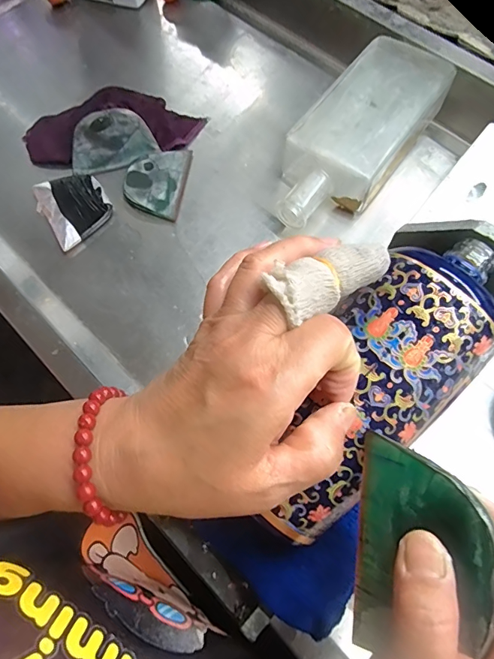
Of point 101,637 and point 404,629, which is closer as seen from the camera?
point 404,629

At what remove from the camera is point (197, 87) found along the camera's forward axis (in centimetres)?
47.8

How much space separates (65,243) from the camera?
390mm

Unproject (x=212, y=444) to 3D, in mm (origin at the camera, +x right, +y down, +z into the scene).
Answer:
(-13, 45, 166)

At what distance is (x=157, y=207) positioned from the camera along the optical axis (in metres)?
0.405

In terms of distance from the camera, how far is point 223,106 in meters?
0.464

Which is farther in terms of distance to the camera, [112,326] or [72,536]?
[112,326]

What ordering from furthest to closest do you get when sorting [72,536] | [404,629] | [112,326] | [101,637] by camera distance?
[112,326] → [72,536] → [101,637] → [404,629]

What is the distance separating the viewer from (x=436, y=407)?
0.213 meters

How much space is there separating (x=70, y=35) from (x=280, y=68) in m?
0.271

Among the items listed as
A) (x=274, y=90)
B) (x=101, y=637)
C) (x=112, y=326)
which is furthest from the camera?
(x=274, y=90)

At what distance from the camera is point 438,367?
207 mm

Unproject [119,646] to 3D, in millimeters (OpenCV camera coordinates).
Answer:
(-61, 152, 204)

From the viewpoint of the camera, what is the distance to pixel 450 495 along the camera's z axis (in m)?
0.172

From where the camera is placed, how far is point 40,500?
19.2 centimetres

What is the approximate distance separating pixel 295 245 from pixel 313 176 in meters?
0.203

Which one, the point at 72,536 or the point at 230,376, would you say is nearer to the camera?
the point at 230,376

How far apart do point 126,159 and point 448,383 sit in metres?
0.368

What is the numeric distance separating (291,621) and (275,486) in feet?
0.416

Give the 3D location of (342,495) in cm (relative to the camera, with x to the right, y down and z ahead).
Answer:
(4.8, 8.3, 21.2)

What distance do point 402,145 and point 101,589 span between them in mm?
413

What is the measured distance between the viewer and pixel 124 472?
0.178m

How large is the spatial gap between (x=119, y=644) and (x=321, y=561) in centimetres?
11.4
